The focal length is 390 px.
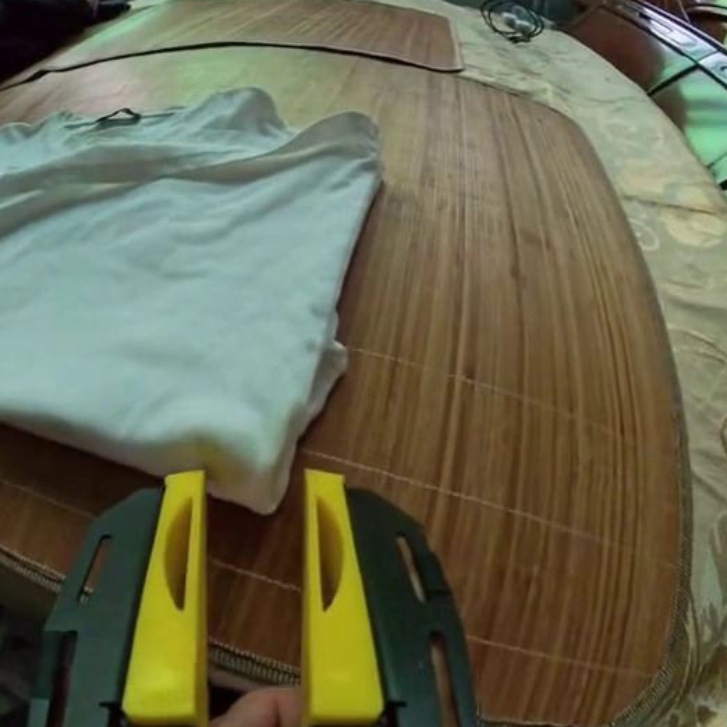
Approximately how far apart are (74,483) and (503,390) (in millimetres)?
250

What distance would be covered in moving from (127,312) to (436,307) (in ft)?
0.644

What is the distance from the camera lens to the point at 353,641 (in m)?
0.060

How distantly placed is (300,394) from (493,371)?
4.81 inches

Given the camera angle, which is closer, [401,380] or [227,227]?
[401,380]

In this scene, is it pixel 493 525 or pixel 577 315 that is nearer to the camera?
pixel 493 525

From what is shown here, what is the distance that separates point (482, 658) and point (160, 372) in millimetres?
224

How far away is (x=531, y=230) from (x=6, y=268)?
43.4 cm

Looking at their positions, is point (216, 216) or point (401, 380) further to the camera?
point (216, 216)

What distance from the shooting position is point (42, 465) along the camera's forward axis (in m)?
0.161

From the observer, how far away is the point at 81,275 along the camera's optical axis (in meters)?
0.235

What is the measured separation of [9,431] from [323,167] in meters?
0.304

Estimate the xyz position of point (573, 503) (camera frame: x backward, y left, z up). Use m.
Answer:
(-0.200, -0.122, -0.068)

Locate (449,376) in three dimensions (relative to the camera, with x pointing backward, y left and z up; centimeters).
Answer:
(-23.2, -5.0, -0.6)

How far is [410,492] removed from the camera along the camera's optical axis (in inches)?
7.46

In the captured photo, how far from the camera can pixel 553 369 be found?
0.817 ft

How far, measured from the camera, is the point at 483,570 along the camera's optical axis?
17.2 cm

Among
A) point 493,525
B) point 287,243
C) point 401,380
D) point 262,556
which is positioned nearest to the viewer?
point 262,556

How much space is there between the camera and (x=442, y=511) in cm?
18.6

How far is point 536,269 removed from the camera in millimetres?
303

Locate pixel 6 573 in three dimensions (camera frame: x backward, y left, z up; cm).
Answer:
(-12.9, 19.6, -10.2)

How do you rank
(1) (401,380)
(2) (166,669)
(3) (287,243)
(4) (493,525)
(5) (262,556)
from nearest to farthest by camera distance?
(2) (166,669) < (5) (262,556) < (4) (493,525) < (1) (401,380) < (3) (287,243)

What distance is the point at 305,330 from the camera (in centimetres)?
21.9
